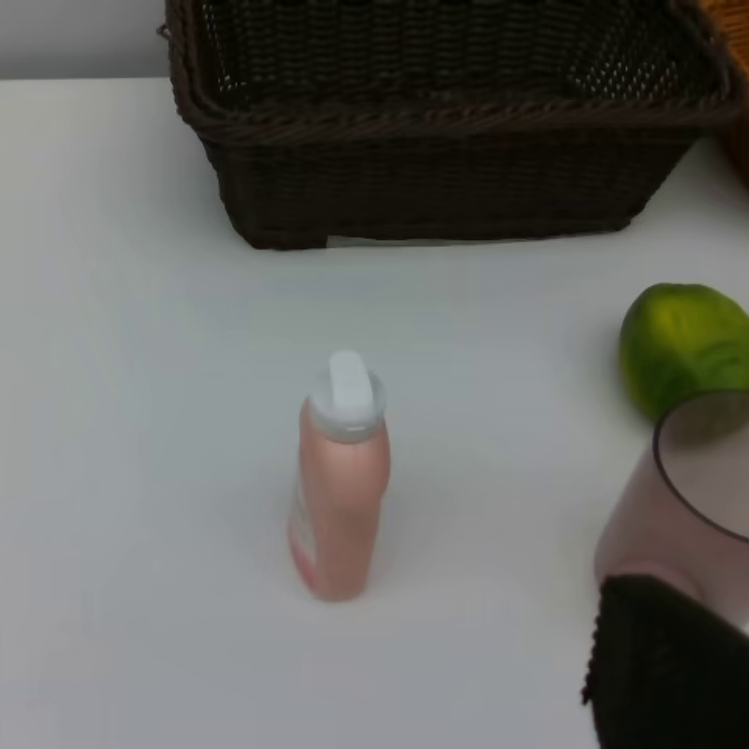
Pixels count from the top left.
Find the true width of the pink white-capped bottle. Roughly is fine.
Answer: Probably around 3 cm.
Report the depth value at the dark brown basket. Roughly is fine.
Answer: I'd estimate 49 cm.
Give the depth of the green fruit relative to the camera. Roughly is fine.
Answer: Approximately 43 cm.
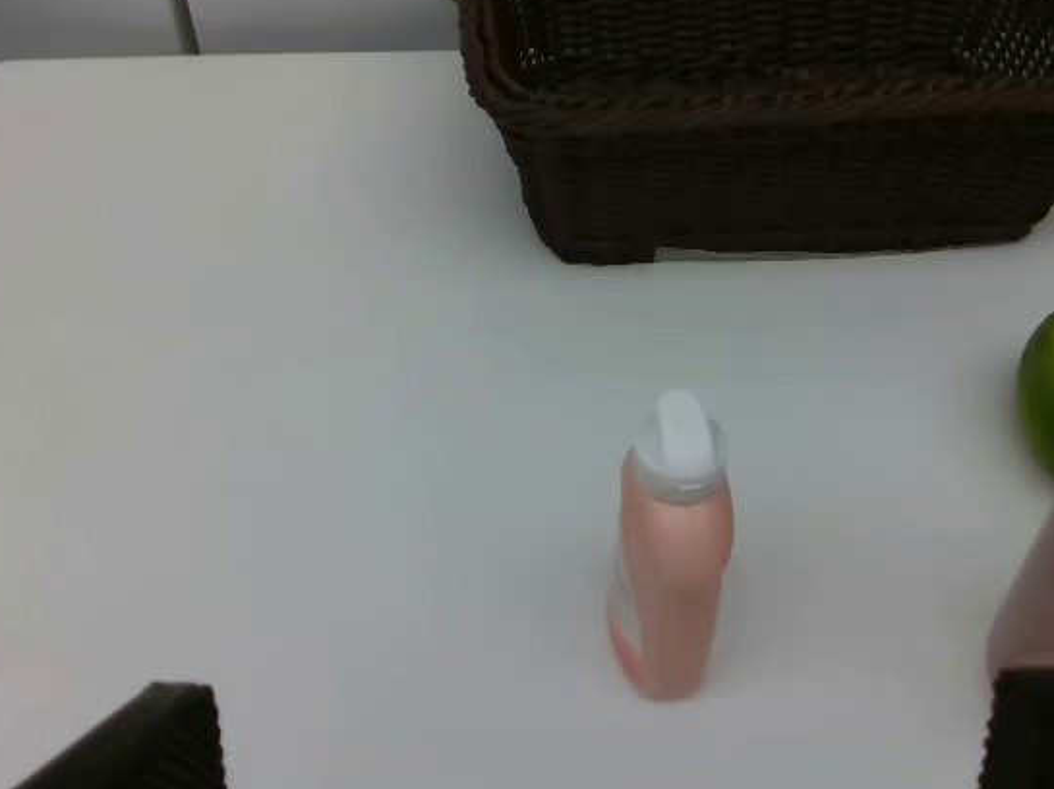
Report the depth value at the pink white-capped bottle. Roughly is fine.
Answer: I'd estimate 34 cm.
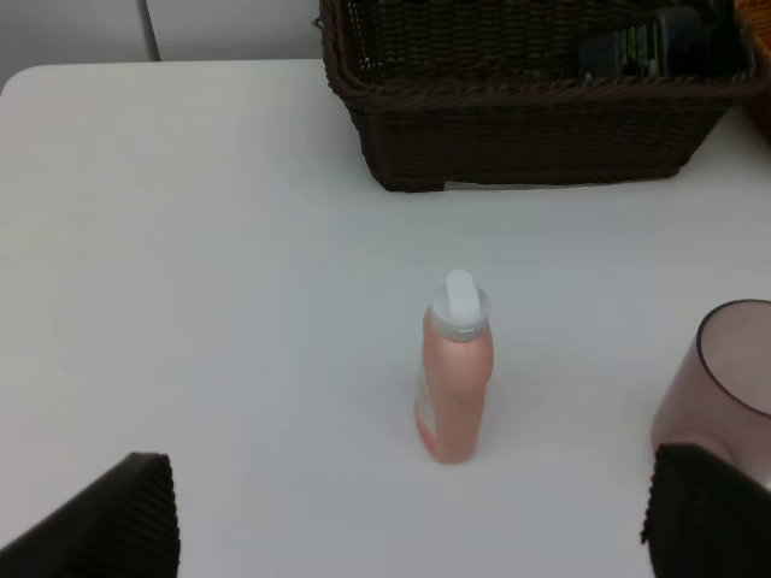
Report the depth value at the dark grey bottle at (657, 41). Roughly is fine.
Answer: I'd estimate 49 cm.
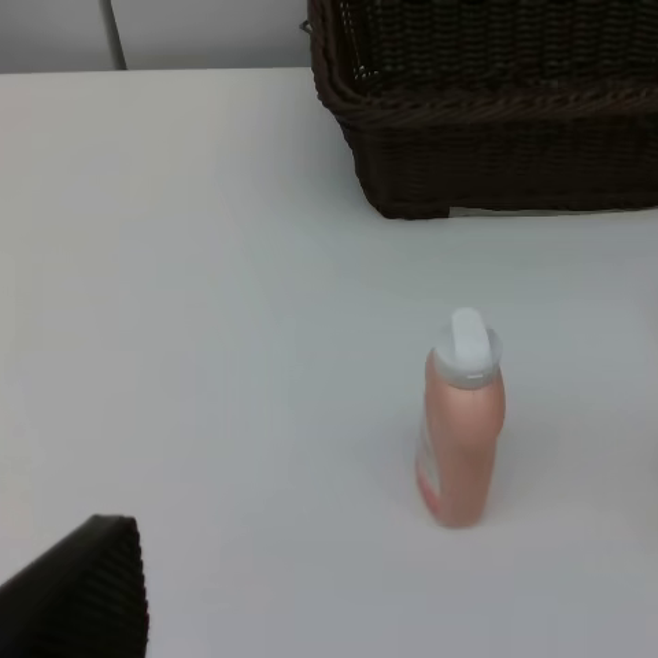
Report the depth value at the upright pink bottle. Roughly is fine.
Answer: I'd estimate 34 cm.
